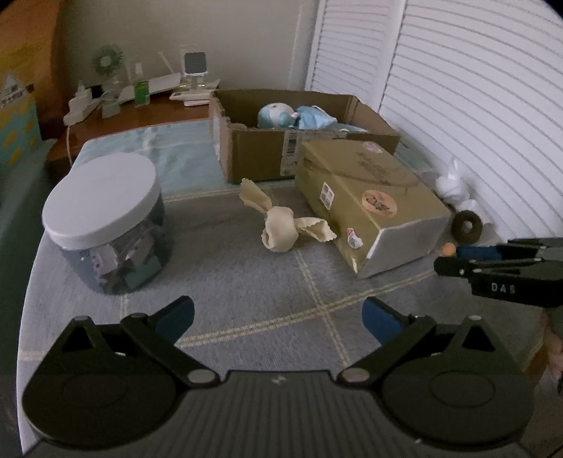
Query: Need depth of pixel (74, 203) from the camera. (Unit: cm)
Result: 14.2 cm
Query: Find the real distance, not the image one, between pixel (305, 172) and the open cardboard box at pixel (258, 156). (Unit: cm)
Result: 5.1 cm
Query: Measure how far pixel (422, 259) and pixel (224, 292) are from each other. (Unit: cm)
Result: 19.2 cm
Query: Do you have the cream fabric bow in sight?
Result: yes
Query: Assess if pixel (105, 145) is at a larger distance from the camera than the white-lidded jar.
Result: yes
